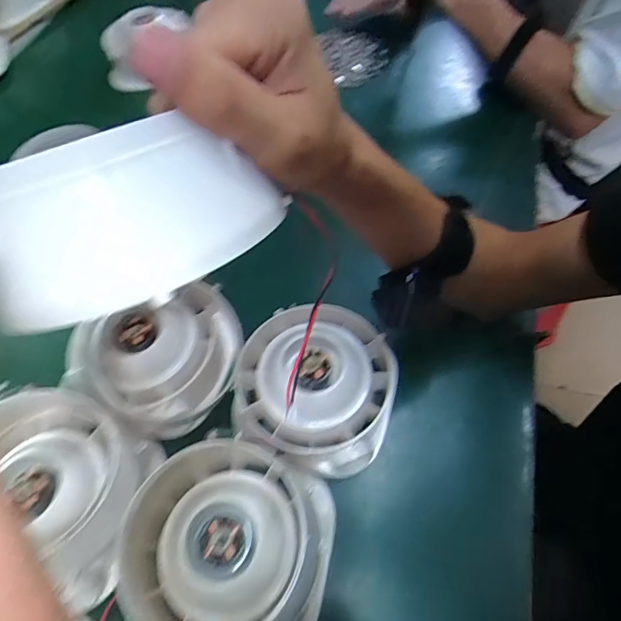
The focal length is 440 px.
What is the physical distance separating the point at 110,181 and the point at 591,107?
56.6 centimetres

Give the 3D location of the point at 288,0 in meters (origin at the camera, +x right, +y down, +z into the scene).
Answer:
(-0.008, -0.108, 0.152)

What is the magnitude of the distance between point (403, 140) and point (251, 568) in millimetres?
574

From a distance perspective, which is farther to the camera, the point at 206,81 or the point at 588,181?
the point at 588,181

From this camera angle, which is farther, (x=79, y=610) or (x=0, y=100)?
(x=0, y=100)

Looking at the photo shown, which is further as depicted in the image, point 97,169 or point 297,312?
point 297,312

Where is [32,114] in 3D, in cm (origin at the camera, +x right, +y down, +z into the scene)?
(-50.2, -35.4, 79.2)

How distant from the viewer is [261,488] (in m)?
0.32

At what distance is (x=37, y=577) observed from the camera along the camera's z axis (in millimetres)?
137

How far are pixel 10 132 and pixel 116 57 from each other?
0.30 metres

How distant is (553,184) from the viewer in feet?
2.31

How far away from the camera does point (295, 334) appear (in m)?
0.37

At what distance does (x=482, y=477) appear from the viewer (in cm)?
38.6

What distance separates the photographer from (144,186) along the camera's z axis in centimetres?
13.9

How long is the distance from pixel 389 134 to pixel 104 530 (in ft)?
1.91

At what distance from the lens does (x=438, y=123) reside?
613mm

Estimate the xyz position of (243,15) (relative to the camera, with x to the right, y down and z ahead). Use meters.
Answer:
(-0.022, -0.096, 0.143)

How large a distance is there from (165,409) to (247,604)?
0.16m

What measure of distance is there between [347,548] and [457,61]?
70.0 centimetres

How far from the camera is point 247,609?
28.2 centimetres

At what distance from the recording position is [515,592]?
0.35 meters

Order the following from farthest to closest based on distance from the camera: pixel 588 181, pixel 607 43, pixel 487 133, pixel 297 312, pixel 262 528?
pixel 588 181
pixel 487 133
pixel 607 43
pixel 297 312
pixel 262 528

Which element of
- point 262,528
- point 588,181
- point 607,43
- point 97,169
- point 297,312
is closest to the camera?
point 97,169
